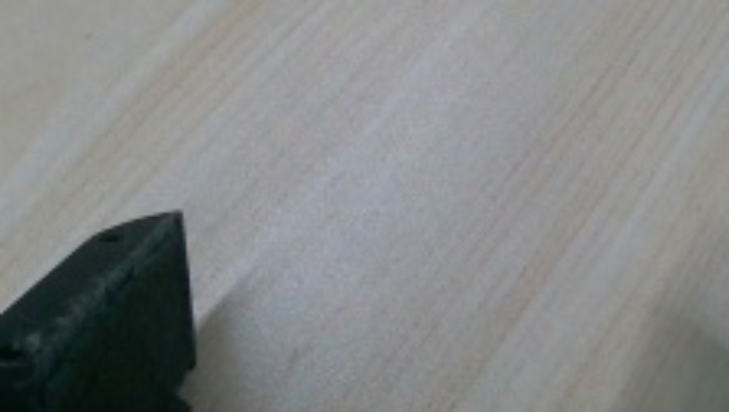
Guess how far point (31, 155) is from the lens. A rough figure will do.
Depth: 12 centimeters.

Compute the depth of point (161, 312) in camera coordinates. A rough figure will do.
Its depth is about 8 centimeters.

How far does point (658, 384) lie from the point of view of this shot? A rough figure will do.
About 10 centimeters from the camera.

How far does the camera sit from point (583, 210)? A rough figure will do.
The camera is 11 centimeters from point (583, 210).

